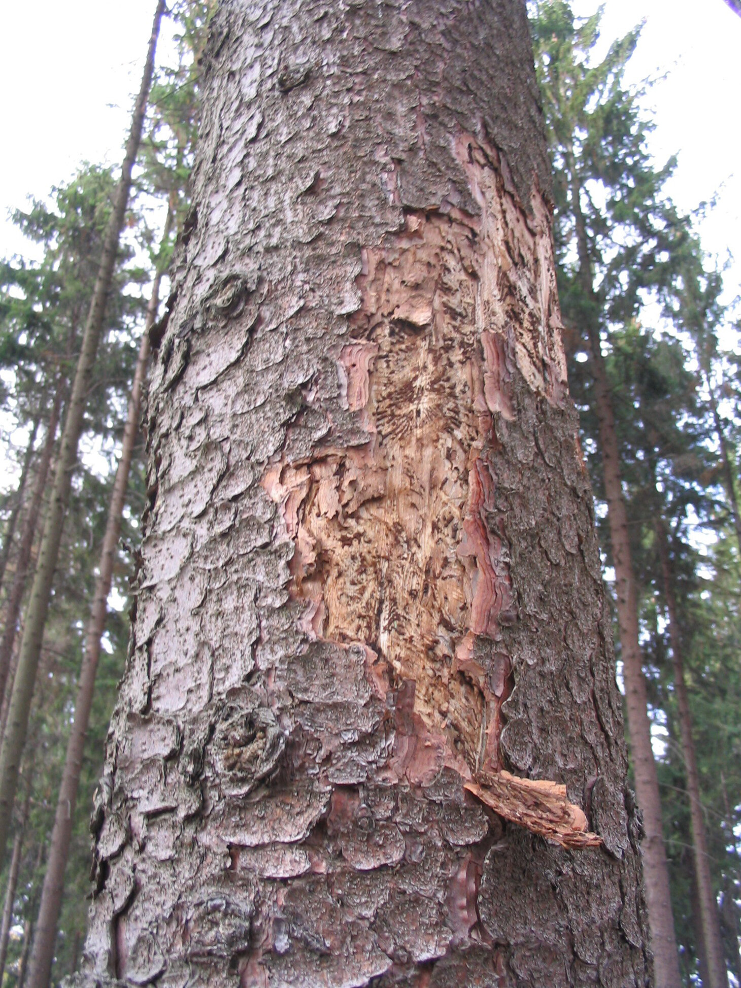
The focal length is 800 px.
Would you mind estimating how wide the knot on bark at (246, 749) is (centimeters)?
Roughly 5.1 centimeters
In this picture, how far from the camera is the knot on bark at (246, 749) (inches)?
Roughly 23.0 inches
